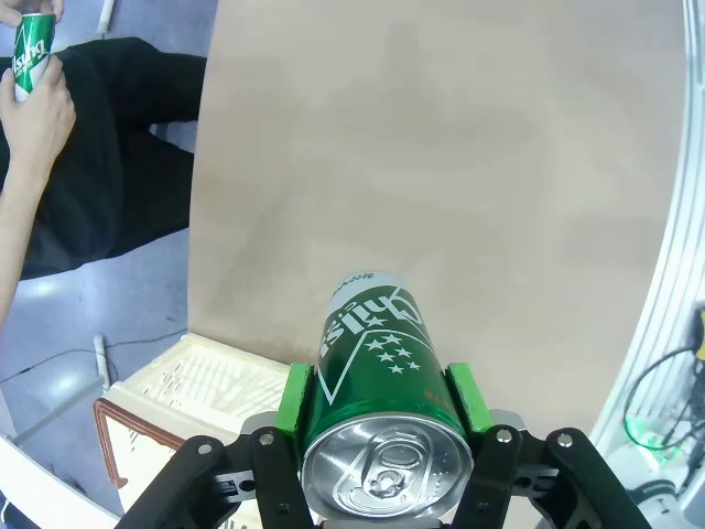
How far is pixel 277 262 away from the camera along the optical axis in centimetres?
49.0

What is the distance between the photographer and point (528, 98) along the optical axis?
0.38m

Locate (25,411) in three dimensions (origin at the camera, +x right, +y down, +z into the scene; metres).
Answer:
(-2.502, 1.075, 2.191)

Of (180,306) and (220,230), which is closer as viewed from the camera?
(220,230)

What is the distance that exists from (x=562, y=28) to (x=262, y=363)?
1.842 ft

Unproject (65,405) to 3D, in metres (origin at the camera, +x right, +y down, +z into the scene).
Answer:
(-1.475, 0.688, 1.606)

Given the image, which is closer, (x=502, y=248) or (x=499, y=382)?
(x=502, y=248)

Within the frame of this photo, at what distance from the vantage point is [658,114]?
34.4 centimetres

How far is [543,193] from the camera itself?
403 mm

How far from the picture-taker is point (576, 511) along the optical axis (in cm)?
7.5

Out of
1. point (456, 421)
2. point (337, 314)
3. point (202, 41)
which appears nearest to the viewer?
point (456, 421)

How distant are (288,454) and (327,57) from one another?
0.43m

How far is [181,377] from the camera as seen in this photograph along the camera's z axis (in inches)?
17.56

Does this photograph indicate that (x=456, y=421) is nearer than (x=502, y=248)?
Yes

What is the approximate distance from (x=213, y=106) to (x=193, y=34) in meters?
1.22

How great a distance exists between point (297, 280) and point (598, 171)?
382 millimetres

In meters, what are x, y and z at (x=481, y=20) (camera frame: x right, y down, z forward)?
(0.145, -0.279, 0.367)

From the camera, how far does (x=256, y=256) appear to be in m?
0.49

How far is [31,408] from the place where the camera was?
214.6 centimetres

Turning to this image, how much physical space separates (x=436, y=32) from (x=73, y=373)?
2.42 metres

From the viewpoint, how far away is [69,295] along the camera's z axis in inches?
68.44

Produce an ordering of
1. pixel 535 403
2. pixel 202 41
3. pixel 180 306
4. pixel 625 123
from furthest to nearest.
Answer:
pixel 180 306 > pixel 202 41 > pixel 535 403 > pixel 625 123

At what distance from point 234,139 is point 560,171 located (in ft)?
1.26
